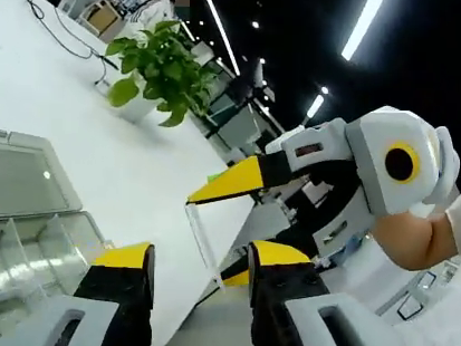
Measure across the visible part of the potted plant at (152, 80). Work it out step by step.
Physical span ≈ 27.1 cm
Endpoints: (108, 97), (197, 63)
Span in pixels = √((197 - 108)² + (97 - 63)²) = 95 px
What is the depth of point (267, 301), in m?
0.061
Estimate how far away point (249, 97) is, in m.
2.256
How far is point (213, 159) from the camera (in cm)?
150.2
